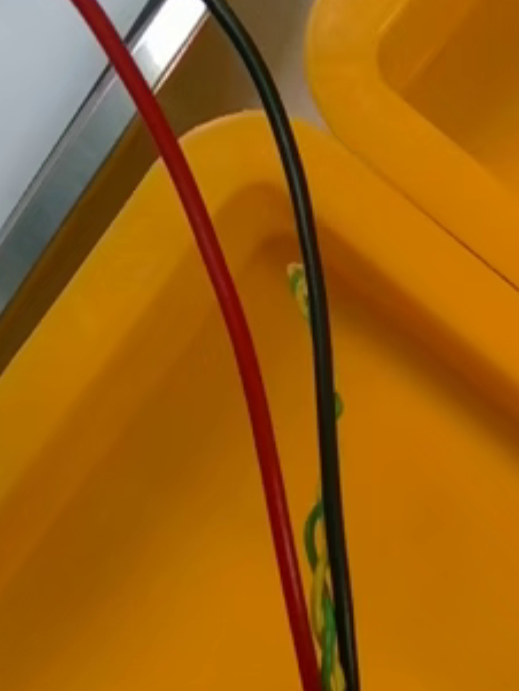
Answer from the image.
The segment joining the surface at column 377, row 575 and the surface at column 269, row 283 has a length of 9 cm.
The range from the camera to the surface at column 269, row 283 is 26 cm.
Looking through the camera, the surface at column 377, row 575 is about 26 cm away.
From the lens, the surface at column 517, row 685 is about 26 cm away.
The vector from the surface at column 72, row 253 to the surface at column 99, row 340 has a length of 7 cm.
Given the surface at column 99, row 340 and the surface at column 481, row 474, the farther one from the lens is the surface at column 481, row 474.
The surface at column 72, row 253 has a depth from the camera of 27 cm.
